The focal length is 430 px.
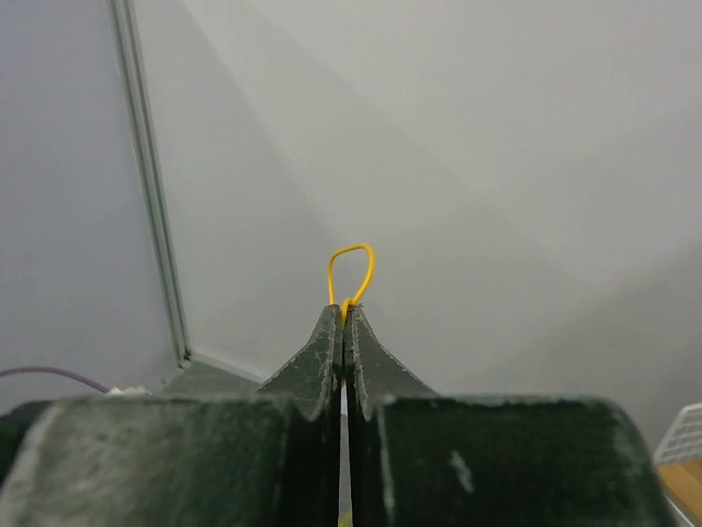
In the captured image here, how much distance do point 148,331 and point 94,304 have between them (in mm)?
169

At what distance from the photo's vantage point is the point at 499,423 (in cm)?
3.3

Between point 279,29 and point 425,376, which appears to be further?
point 425,376

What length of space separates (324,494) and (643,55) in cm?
62.5

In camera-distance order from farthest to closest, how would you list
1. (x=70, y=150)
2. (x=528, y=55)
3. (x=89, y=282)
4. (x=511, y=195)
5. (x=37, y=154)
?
(x=89, y=282), (x=70, y=150), (x=37, y=154), (x=511, y=195), (x=528, y=55)

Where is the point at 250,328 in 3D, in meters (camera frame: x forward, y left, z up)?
(0.970, 0.223, -0.146)

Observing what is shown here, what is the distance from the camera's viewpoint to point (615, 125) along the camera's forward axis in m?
0.541

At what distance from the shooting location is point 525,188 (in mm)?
617

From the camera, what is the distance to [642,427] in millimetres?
700

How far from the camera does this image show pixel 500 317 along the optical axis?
718mm

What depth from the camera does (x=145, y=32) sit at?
0.752 metres

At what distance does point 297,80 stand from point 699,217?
0.599 metres

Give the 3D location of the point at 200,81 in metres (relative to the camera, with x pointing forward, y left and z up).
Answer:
(0.752, 0.263, 0.322)

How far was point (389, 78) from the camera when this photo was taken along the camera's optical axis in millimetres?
626

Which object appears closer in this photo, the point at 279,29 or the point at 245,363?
the point at 279,29

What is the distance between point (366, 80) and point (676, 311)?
1.834 feet

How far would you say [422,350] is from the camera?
31.86 inches

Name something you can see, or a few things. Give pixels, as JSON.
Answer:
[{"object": "yellow cable", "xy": [353, 254]}]
